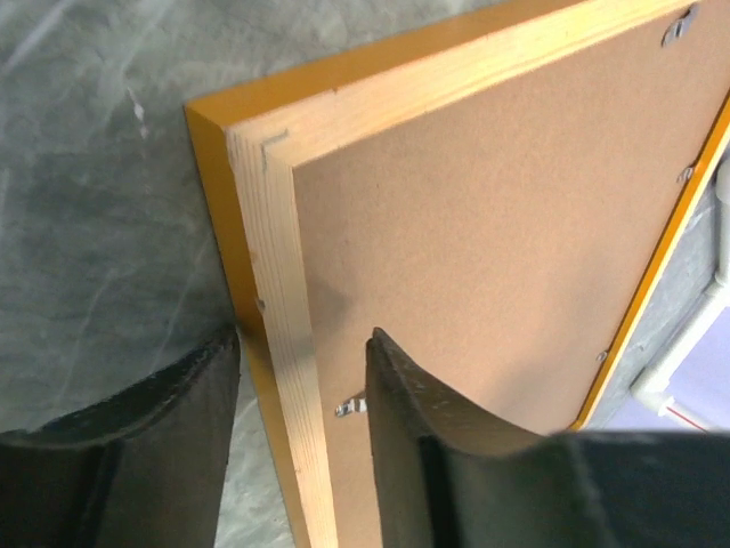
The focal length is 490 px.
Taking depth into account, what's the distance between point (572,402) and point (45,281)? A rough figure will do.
46 centimetres

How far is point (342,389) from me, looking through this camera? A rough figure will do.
19 centimetres

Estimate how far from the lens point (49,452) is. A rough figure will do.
4 centimetres

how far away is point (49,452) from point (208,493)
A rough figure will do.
7 centimetres

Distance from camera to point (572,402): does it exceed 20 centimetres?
yes

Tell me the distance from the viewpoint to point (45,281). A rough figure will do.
10 centimetres

